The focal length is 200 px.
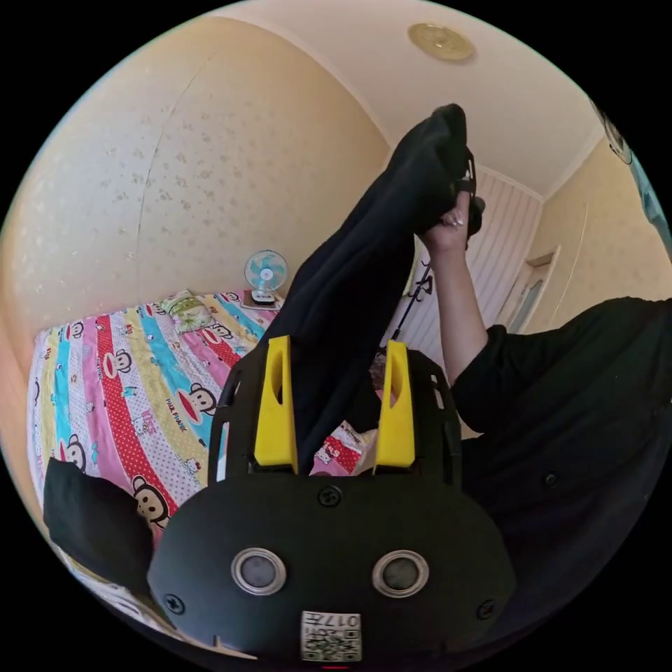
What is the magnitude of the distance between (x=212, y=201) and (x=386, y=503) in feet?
6.083

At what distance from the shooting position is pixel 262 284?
5.593 feet

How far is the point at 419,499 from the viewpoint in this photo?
0.045 m

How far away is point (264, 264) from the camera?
5.252 ft

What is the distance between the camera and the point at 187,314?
1.167 metres

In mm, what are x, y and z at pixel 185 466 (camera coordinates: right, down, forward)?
(-572, 459, 517)

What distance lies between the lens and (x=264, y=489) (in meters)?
0.047

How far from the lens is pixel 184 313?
116.3 centimetres

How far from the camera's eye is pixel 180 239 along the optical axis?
1.101 metres

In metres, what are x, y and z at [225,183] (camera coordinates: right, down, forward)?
(-0.886, -1.240, 1.089)

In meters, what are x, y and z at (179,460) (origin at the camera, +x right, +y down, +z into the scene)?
(-0.602, 0.442, 0.523)

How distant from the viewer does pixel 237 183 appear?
1166 mm

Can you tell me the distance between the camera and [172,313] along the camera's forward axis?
1.135m

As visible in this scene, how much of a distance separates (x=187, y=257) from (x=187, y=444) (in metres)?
1.403
